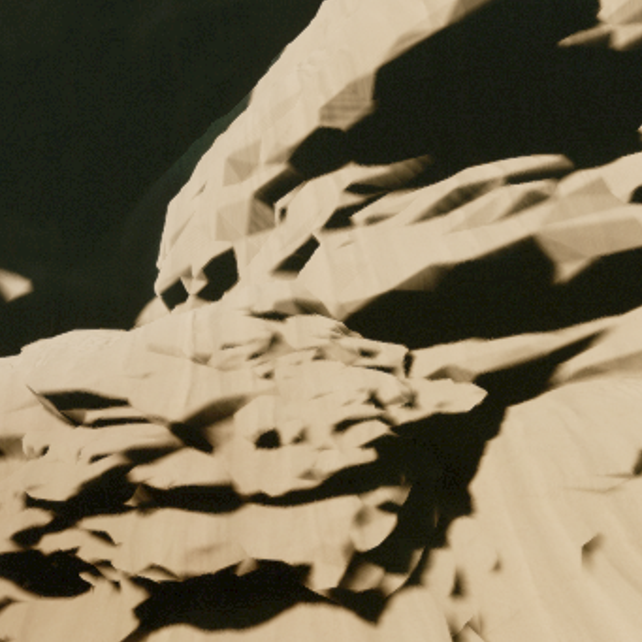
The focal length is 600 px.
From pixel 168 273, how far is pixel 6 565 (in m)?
9.52

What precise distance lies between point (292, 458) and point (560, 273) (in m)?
7.11

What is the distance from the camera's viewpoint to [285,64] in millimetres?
21200

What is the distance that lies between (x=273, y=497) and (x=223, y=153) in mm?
9879

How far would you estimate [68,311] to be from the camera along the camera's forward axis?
851 inches

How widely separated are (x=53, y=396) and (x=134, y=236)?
1393 centimetres

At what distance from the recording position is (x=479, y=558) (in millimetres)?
9831

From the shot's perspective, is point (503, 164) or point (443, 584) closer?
point (443, 584)

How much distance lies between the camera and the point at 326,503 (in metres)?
9.76

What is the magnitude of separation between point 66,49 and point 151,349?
19.2 meters

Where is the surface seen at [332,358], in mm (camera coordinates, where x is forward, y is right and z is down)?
(12797, 143, 750)

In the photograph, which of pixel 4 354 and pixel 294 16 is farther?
pixel 294 16

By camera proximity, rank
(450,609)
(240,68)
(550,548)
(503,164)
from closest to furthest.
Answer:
(450,609), (550,548), (503,164), (240,68)

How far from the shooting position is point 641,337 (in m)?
12.8

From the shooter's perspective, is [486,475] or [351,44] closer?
[486,475]

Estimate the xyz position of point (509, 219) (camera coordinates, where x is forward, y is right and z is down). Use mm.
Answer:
(13673, 3972, -2259)

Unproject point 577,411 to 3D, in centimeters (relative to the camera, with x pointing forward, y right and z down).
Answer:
(1174, 452, 159)

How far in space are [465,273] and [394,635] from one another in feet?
23.7

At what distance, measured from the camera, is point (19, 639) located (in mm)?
9336

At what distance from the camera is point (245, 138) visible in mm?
15846

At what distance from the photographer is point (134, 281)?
74.6 feet

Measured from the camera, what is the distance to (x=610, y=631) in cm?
873

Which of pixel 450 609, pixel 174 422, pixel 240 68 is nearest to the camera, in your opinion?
pixel 450 609
